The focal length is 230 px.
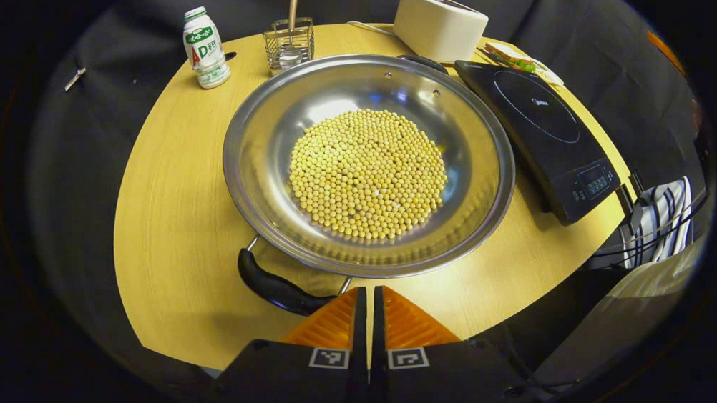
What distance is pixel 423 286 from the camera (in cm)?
20.4

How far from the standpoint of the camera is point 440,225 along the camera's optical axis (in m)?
0.20

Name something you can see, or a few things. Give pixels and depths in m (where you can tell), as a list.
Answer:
- cooktop (544, 131): 0.238 m
- tabletop (169, 224)
- pot (370, 163): 0.236 m

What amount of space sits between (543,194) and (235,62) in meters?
0.63

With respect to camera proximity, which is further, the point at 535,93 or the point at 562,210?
the point at 535,93

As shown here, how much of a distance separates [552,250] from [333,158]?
313 mm

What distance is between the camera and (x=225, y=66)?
0.999ft

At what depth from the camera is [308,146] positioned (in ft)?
0.78

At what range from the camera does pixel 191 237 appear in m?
0.21

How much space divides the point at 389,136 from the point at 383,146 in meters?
0.02

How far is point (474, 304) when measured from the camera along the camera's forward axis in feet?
0.64

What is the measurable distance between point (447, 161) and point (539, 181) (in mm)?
132

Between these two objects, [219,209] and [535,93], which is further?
[535,93]

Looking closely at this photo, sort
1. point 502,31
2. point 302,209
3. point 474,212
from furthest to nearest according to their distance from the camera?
point 502,31, point 302,209, point 474,212

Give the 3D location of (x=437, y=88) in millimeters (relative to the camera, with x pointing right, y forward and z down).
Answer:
(93, 227, -151)

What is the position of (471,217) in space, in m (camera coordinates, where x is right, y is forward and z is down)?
(0.098, 0.181, 0.017)

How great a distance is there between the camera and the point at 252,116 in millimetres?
191

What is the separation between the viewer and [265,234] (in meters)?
0.14
